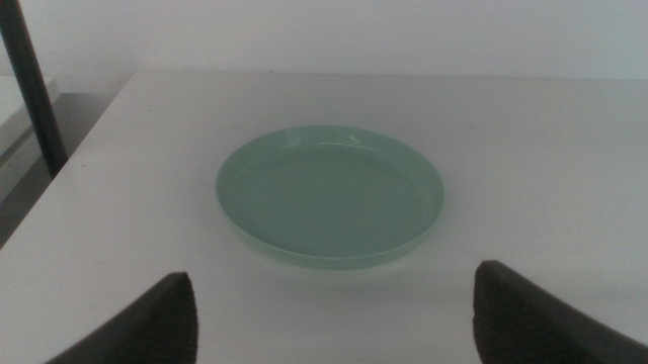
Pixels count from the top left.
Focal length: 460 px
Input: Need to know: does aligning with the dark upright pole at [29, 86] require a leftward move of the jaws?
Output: Yes
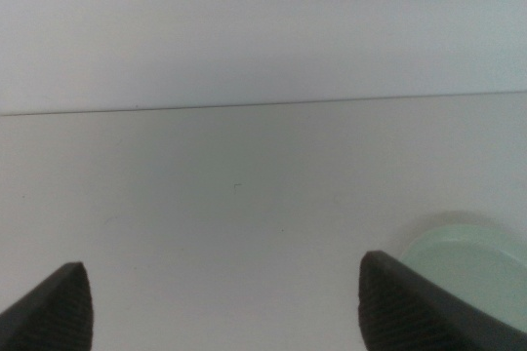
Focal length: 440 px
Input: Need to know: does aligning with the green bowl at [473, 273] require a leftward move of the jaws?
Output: No
